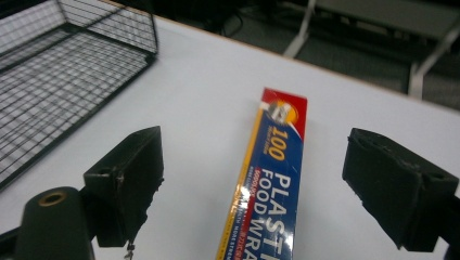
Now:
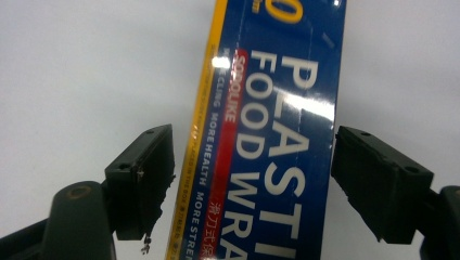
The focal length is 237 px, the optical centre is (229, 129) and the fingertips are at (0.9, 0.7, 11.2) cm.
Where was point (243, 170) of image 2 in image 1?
[257, 218]
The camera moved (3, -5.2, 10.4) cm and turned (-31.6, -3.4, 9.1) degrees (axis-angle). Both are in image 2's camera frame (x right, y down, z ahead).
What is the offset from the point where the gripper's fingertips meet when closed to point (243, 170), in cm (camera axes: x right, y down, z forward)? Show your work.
In image 1: (257, 218)
Lens distortion: small
Without the rotation = (257, 218) rotated by (31.6, 3.4, -9.1) degrees = (273, 77)
Shift in y = 77 − 170 = -93 px
Pixels from centre = 77 − 129 = -52 px
Depth = (focal length × move down − pixels from centre × move ahead) ÷ shift = (237 × (-5.2) − (-52) × 10.4) ÷ (-93) = (-1232.4 − (-540.8)) ÷ (-93) = -691.6 ÷ (-93) = 7.4 cm
Right of the camera = (x − centre x) × depth ÷ focal length = (243 − 229) × 7.4 ÷ 237 = 0.4 cm
Down from the camera = (y − centre y) × depth ÷ focal length = (170 − 129) × 7.4 ÷ 237 = 1.3 cm
Offset = (right, down, depth) − fingertips = (0.4, 1.3, 7.4) − (0.9, 0.7, 11.2) = (-0.5, 0.6, -3.8) cm
Would closing now pinch that exact spot? maybe
